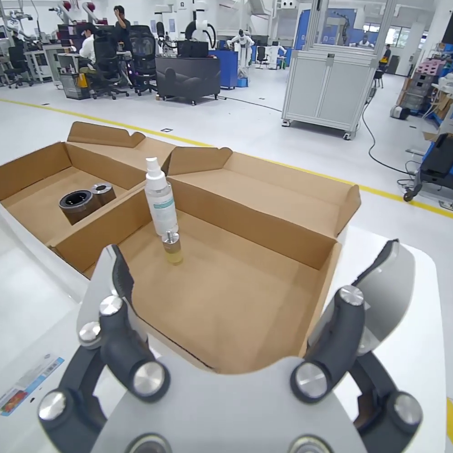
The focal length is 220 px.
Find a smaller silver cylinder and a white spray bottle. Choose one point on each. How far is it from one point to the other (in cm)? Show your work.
Smaller silver cylinder: at (102, 192), depth ≈ 39.2 cm
White spray bottle: at (159, 199), depth ≈ 32.8 cm
Difference across the image ≈ 13.0 cm
Depth difference = 39.2 − 32.8 = 6.4 cm
Total distance = √(difference across the image² + depth difference²) = √(13.0² + 6.4²) = 14.5 cm
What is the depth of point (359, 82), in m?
2.380
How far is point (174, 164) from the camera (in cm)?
41.8
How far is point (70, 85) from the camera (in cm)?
369.8
